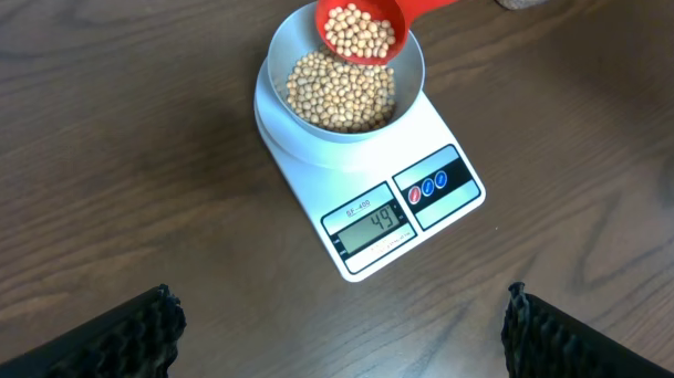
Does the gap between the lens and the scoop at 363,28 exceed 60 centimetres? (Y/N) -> N
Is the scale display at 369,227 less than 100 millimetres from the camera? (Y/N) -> N
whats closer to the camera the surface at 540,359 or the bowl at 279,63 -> surface at 540,359
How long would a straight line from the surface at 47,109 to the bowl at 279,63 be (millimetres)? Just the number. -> 227
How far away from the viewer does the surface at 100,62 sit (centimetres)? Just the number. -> 34.8
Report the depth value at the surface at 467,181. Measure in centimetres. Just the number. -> 32.5
